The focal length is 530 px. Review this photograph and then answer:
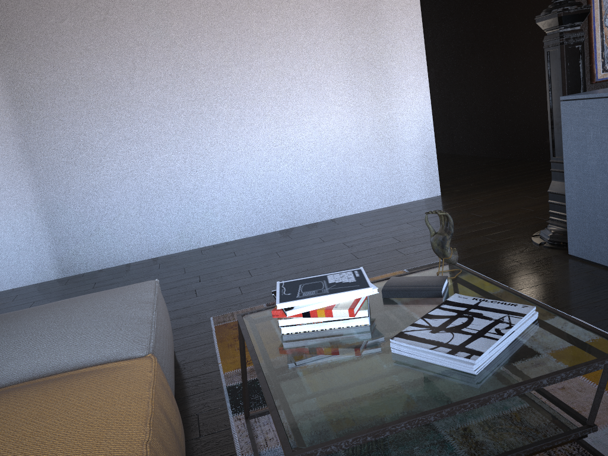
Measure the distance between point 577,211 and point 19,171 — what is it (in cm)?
383

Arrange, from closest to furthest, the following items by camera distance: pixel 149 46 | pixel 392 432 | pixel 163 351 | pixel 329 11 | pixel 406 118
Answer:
pixel 392 432, pixel 163 351, pixel 149 46, pixel 329 11, pixel 406 118

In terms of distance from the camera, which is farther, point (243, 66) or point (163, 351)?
point (243, 66)

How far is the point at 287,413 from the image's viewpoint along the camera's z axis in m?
1.08

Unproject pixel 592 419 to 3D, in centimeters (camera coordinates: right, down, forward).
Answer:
(64, 41, 116)

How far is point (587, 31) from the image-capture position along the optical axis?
4.97 meters

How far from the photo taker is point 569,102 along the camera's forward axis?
8.44 ft

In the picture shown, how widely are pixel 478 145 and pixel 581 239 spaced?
442cm

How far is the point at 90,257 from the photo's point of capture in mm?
4270

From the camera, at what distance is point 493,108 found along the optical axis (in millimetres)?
6375

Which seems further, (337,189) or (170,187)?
(337,189)

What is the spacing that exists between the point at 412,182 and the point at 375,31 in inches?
53.6

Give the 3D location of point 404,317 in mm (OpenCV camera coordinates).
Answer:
(274, 234, 1434)

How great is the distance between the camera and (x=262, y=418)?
1.79 m

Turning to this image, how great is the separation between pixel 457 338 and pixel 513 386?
0.19m

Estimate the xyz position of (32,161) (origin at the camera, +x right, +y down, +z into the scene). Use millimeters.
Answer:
(-2083, -538, 4037)

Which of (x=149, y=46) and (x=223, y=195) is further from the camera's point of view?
(x=223, y=195)

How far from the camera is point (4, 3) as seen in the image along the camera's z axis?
380 centimetres

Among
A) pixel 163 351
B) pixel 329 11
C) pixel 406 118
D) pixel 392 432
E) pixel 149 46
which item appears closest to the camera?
pixel 392 432

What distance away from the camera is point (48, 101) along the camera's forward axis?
13.1ft

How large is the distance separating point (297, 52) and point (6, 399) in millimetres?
3642

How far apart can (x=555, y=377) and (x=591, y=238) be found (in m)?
1.85

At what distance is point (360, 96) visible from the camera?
4561 mm
